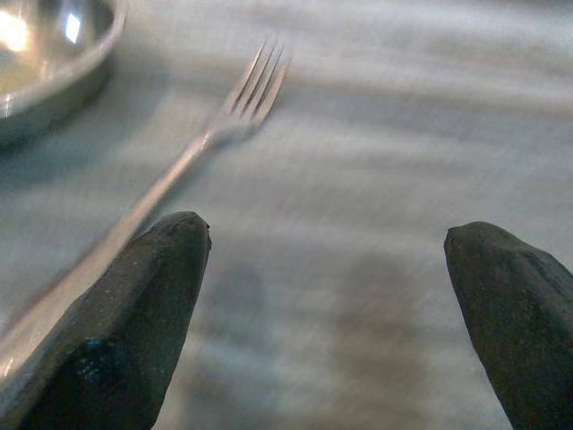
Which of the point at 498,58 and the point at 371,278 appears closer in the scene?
the point at 371,278

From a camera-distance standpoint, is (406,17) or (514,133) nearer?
(514,133)

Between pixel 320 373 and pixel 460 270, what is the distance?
0.157 feet

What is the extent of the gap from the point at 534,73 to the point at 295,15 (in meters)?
0.149

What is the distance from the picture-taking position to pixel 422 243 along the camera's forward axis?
0.132 meters

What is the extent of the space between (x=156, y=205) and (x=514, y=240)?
4.48 inches

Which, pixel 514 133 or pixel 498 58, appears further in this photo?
pixel 498 58

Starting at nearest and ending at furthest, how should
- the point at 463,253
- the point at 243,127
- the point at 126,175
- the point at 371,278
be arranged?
1. the point at 463,253
2. the point at 371,278
3. the point at 126,175
4. the point at 243,127

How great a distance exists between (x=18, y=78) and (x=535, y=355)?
221 mm

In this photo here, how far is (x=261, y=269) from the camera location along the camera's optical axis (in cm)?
12.2

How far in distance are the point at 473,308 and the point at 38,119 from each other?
0.515 feet

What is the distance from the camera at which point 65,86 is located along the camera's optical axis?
0.135 metres

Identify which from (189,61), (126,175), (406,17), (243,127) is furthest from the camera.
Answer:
(406,17)

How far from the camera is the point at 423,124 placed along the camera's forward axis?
17.5cm

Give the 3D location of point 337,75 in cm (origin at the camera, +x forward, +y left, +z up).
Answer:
(19.6, -2.7, 7.2)

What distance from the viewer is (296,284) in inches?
4.69

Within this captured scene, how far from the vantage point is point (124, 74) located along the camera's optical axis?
18.3 cm

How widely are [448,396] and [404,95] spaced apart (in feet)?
0.469

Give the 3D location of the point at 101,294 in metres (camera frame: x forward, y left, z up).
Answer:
(0.065, 0.033, -0.015)

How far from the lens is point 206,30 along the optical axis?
217 millimetres

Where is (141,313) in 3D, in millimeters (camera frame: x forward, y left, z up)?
(64, 26, -18)

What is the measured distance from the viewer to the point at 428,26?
240 millimetres

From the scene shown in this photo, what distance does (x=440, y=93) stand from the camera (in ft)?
0.631
